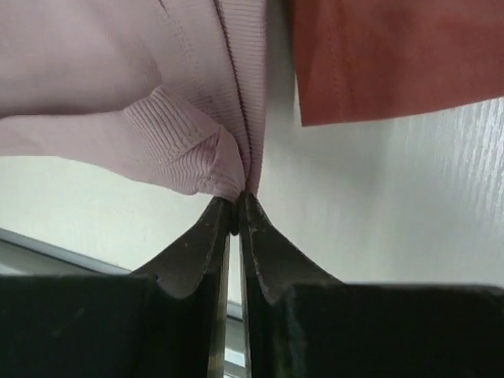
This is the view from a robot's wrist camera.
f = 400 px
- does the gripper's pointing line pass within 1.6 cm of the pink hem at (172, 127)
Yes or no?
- no
